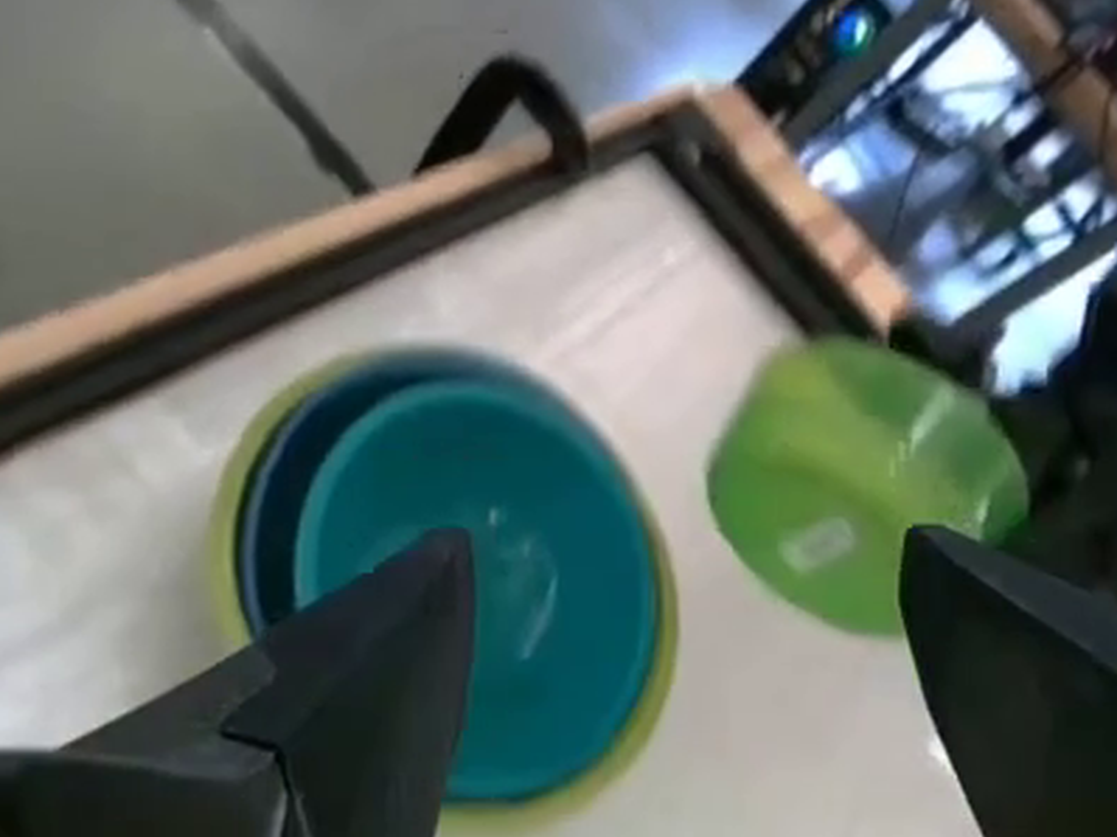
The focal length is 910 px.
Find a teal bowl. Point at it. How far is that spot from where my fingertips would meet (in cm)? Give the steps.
Where the fingertips would meet: pixel (690, 571), depth ≈ 11.0 cm
Teal bowl: pixel (470, 459), depth ≈ 38.0 cm
Ahead = object depth - fingertip depth = 38.0 - 11.0 = 27.0 cm
Right of the fingertips ≈ -6.7 cm
Down from the fingertips ≈ 0.1 cm
Distance = √(ahead² + right² + down²) = √(27.0² + (-6.7)² + 0.1²) = 27.8 cm
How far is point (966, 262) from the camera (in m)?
2.655
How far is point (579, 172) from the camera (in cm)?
62.0
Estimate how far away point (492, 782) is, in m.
0.305
